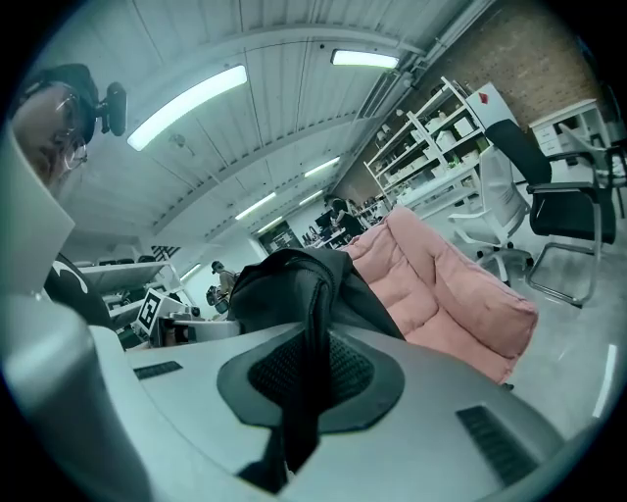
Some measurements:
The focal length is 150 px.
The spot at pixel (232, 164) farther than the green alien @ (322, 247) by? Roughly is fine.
I can't find the green alien in this picture.

Does the spot at pixel (264, 216) fall at a range of less than 2.2 m from the camera? (Y/N)
N

